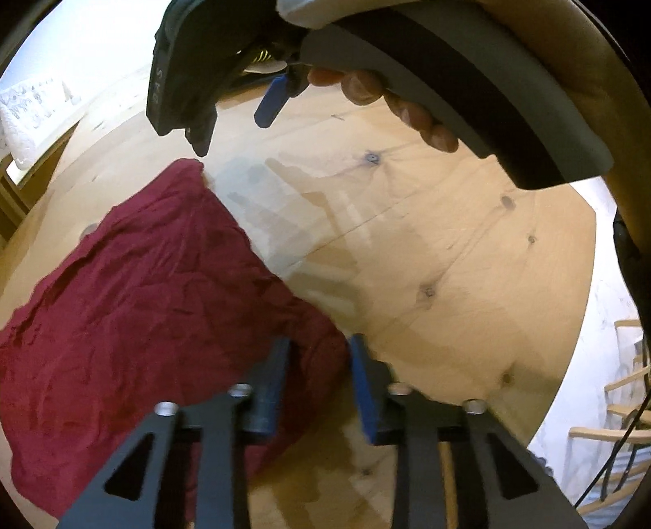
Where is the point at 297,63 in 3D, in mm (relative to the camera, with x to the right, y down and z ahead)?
(-11, -81, 77)

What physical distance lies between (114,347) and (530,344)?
0.28 m

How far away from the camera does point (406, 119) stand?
0.238 feet

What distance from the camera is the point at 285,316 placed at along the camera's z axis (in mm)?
135

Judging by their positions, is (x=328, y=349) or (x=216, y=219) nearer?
(x=328, y=349)

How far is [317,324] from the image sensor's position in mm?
131

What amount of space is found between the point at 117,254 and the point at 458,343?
0.25 m

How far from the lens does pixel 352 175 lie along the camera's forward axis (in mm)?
196

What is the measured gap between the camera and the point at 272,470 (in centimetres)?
9.4

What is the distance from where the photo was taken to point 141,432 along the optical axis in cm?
4.8

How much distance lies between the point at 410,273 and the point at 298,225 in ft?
0.26

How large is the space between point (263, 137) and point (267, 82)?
175 millimetres

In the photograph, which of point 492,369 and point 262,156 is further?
point 262,156

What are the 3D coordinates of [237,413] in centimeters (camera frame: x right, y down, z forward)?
(-2.7, 4.6, 6.5)

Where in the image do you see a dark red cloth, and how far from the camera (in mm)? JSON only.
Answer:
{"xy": [161, 305], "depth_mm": 134}

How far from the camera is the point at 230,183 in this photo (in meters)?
0.19

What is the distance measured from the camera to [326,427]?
107 millimetres

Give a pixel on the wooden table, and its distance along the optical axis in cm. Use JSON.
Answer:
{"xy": [448, 252], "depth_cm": 16.0}

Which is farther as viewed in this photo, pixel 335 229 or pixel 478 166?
pixel 478 166
